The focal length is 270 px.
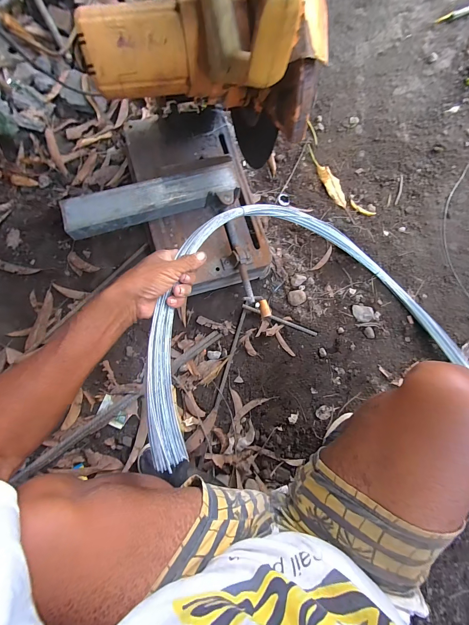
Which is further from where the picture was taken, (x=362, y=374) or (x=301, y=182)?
(x=301, y=182)

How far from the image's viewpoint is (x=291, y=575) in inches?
12.20

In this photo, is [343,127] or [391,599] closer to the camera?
[391,599]

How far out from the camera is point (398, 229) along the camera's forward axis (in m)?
0.763

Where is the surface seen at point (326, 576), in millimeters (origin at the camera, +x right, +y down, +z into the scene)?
(102, 291, 295)

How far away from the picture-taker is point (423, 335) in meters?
0.710

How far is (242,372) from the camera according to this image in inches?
26.62

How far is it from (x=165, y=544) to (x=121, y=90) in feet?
2.027

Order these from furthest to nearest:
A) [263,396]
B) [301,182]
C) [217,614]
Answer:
[301,182], [263,396], [217,614]

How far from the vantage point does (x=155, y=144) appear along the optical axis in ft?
2.177

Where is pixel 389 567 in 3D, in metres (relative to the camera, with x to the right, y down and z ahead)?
(0.201, 0.330, 0.346)

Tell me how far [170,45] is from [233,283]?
44.7 cm

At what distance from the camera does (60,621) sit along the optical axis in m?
0.252

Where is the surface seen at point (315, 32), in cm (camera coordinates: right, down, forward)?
(8.5, -29.2, 27.8)

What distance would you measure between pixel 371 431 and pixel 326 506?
5.30 inches

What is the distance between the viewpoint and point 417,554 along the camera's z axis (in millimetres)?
327

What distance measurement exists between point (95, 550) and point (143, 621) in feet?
0.353

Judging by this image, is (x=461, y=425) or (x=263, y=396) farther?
(x=263, y=396)

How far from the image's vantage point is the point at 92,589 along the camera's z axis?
0.273 metres

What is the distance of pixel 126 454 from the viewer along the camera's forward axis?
62.2 cm

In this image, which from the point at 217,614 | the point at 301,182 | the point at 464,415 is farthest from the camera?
the point at 301,182

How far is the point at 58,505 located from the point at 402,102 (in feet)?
3.977

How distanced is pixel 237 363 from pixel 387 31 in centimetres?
109.2
